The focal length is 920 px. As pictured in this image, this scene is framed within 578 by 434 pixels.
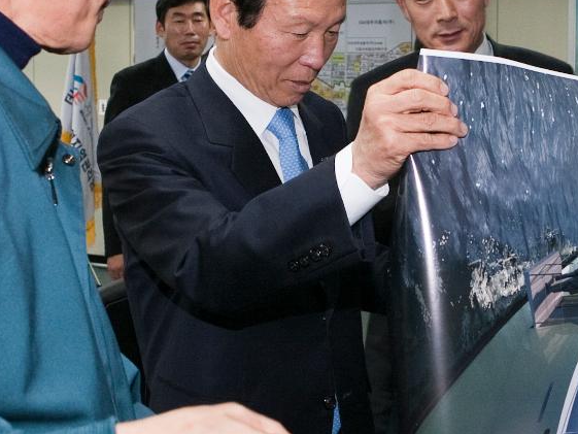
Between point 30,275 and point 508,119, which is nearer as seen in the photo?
point 30,275

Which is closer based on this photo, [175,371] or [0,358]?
[0,358]

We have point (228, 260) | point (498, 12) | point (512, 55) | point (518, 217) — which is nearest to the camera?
point (518, 217)

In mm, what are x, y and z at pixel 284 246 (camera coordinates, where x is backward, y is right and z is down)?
(-1309, -4, 41)

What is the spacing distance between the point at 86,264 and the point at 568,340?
57 centimetres

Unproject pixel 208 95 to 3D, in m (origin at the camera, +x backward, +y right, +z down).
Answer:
(-1.71, -0.15, -0.22)

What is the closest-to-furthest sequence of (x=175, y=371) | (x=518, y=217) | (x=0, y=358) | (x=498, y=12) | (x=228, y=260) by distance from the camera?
1. (x=0, y=358)
2. (x=518, y=217)
3. (x=228, y=260)
4. (x=175, y=371)
5. (x=498, y=12)

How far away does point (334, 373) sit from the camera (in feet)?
5.35

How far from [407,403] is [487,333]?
5.4 inches

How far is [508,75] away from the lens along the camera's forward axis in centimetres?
116

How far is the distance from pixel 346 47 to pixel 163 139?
4874mm

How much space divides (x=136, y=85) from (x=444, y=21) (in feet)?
7.30

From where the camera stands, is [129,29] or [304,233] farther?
[129,29]

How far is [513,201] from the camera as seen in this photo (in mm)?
1150

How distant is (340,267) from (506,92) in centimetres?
35

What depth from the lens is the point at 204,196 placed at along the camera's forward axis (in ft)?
4.93

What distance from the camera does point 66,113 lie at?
16.4 ft

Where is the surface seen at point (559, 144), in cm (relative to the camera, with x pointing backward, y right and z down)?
(-116, 35, -9)

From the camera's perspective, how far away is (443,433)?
111 centimetres

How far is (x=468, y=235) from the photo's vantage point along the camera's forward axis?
1.14 m

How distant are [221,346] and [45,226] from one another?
695 millimetres

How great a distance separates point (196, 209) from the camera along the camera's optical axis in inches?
58.0

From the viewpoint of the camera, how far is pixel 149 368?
1680mm
